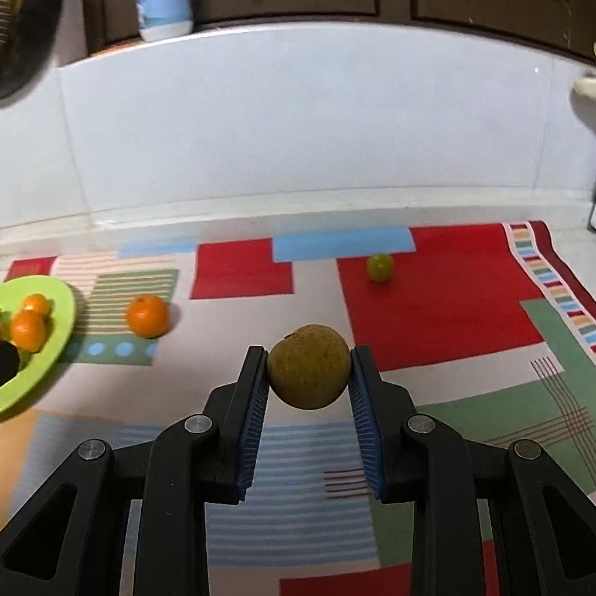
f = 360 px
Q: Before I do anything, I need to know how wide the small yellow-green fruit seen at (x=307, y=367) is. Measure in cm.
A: 2.7 centimeters
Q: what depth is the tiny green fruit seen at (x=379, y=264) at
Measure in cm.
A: 34.9 centimeters
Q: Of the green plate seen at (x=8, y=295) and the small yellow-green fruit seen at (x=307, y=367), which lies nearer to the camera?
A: the small yellow-green fruit
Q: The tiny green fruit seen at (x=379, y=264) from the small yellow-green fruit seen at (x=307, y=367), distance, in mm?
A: 258 millimeters
